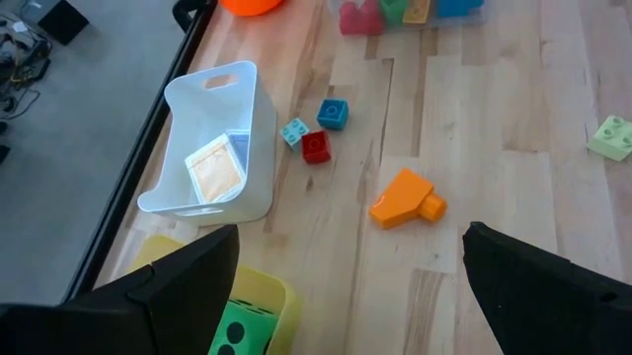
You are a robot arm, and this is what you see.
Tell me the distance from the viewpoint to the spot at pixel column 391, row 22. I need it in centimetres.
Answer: 45.3 cm
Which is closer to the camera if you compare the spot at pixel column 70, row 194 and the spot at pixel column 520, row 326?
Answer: the spot at pixel column 520, row 326
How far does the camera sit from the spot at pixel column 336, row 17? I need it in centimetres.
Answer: 48.2 cm
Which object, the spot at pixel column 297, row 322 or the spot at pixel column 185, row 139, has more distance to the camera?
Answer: the spot at pixel column 185, row 139
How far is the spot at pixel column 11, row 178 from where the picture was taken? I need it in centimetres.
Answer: 201.3 cm
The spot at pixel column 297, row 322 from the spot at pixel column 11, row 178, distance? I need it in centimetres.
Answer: 257.0 cm
